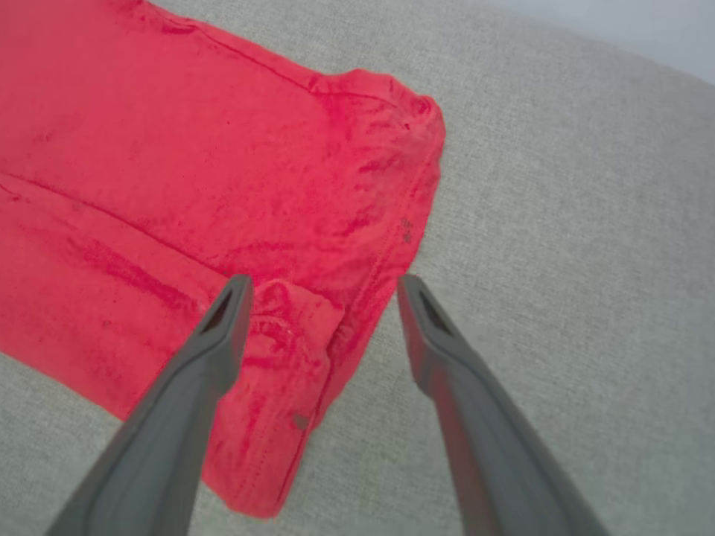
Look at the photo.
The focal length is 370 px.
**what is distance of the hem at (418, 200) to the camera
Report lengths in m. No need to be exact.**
0.21 m or so.

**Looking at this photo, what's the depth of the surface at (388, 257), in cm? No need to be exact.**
20 cm.

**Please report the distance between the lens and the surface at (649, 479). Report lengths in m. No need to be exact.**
Around 0.19 m.

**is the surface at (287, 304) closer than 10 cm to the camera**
no

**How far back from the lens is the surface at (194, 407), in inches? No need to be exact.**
Somewhere near 3 in.

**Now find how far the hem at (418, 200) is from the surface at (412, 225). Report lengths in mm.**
I'd say 16 mm.

